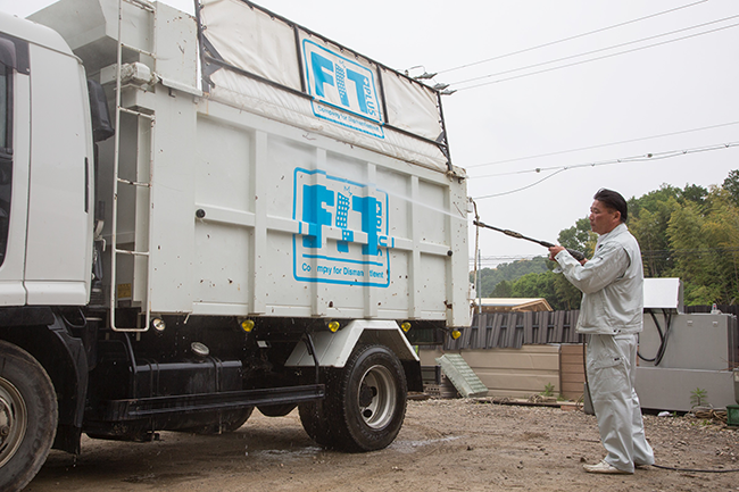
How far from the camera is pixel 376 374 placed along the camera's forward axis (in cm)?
636

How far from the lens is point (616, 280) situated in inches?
205

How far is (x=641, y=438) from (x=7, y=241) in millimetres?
4702

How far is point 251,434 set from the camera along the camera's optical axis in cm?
739

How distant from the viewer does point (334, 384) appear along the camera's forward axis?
583 centimetres

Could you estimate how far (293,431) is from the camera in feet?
25.1

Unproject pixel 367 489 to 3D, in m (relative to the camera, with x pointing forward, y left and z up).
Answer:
(4.48, 0.01, -1.69)

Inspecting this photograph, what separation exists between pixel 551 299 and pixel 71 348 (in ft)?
245

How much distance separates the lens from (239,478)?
15.7 ft

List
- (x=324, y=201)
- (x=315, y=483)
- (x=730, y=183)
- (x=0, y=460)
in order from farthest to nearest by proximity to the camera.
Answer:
(x=730, y=183) > (x=324, y=201) > (x=315, y=483) > (x=0, y=460)

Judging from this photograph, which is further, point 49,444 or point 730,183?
point 730,183

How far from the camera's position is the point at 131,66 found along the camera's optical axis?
4328 mm

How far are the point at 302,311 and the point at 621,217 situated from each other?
2.82 meters

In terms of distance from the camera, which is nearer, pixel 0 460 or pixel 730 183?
pixel 0 460

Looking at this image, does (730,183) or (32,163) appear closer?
(32,163)

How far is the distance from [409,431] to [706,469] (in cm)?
338

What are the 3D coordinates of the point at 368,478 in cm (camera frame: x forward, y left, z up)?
(482, 0, -175)

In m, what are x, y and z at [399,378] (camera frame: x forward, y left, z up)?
(6.45, -0.30, -1.34)

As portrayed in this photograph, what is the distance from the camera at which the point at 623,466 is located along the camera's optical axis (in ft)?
16.0

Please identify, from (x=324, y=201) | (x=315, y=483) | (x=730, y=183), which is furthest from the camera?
(x=730, y=183)

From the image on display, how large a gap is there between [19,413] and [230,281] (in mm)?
1758

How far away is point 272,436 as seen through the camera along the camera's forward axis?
7.19m

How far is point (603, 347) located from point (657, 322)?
5349mm
